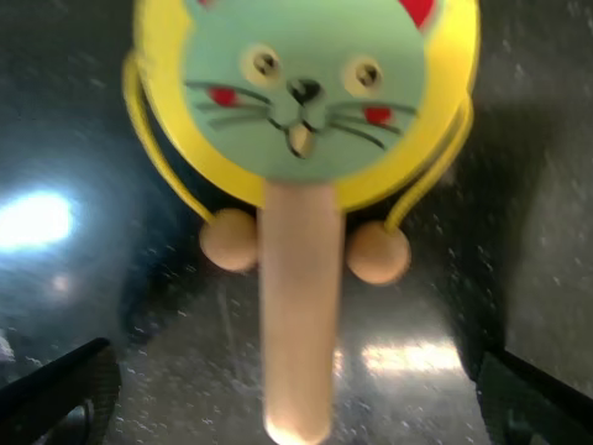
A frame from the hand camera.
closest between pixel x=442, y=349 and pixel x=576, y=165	Pixel x=576, y=165
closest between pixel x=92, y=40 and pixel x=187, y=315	Pixel x=92, y=40
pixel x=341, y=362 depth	0.099 meters
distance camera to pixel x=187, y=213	0.085 meters
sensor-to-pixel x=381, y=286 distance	0.089 meters
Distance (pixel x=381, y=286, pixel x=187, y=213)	0.044 meters
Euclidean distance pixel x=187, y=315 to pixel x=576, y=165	0.088 meters
